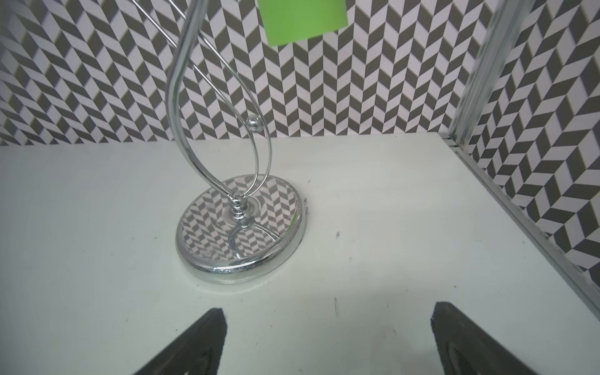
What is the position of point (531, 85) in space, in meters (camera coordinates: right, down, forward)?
(0.313, -0.149, 0.302)

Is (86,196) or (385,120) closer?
(86,196)

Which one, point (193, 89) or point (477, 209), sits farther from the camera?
point (193, 89)

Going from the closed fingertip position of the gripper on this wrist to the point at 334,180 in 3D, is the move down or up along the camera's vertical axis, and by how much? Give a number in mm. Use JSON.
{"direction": "up", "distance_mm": 72}

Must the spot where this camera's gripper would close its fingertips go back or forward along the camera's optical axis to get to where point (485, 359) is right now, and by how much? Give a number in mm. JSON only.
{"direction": "back", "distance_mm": 31}

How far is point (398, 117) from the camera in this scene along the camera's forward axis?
421 millimetres

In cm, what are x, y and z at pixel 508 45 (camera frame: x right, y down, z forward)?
(29.9, -21.7, 32.2)

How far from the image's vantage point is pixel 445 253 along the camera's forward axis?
23.6 cm

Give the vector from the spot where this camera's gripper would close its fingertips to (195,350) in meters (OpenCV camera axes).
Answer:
(-0.047, 0.001, -0.019)

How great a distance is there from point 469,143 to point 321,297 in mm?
419

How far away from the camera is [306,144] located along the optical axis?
1.356 ft

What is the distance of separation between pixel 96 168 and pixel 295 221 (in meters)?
0.37

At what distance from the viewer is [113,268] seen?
22.3cm

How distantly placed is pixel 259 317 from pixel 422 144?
0.39 m

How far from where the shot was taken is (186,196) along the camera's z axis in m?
0.30

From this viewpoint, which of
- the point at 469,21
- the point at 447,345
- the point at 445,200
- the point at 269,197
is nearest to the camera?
the point at 447,345

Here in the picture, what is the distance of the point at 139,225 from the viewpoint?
0.870ft

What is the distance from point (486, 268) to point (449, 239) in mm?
42

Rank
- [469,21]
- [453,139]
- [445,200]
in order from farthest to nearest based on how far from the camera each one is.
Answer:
[453,139], [469,21], [445,200]

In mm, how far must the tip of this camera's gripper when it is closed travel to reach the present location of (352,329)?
107

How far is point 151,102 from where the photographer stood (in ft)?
1.29

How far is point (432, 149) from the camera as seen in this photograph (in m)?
0.39

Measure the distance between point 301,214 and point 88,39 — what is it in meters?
0.43

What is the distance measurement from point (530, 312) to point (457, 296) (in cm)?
6.2

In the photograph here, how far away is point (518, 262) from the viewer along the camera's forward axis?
8.88 inches

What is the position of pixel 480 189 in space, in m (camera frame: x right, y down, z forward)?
(0.244, -0.009, 0.306)

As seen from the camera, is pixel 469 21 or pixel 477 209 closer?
pixel 477 209
